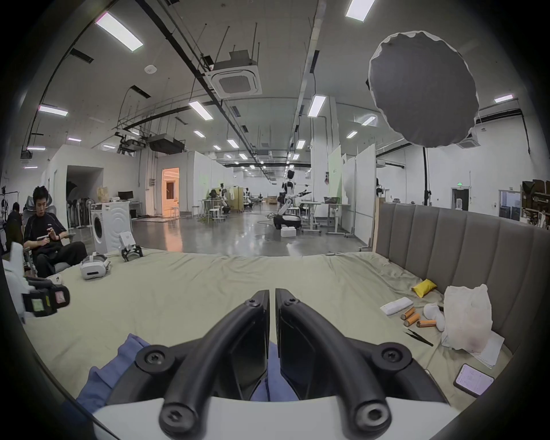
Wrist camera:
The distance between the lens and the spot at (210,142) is 6.825 metres.
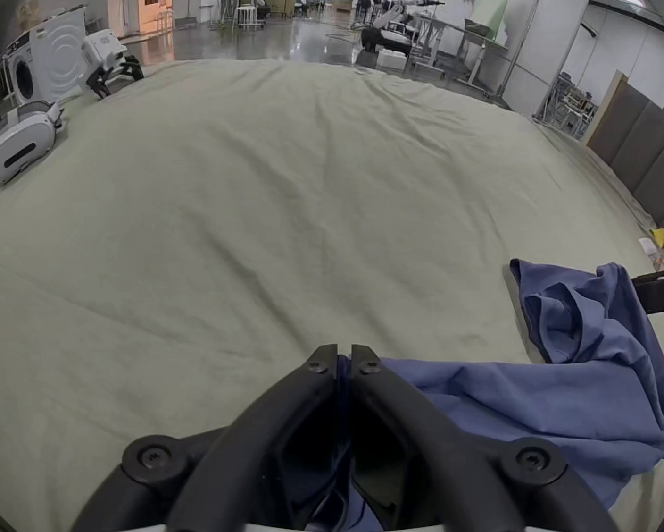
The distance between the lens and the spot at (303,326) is 0.192 metres.
